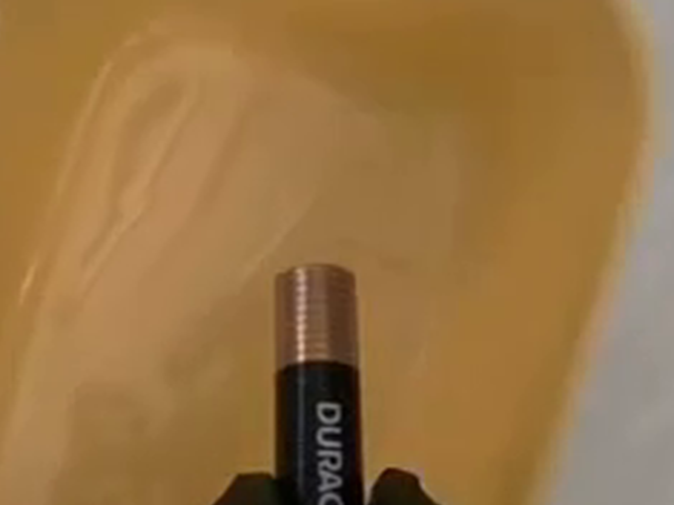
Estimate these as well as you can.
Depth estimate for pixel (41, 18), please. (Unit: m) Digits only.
0.159
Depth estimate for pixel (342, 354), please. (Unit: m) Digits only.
0.106
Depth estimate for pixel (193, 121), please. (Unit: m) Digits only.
0.190
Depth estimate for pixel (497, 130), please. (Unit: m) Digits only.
0.178
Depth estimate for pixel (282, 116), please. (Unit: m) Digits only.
0.191
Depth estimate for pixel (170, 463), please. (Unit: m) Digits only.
0.181
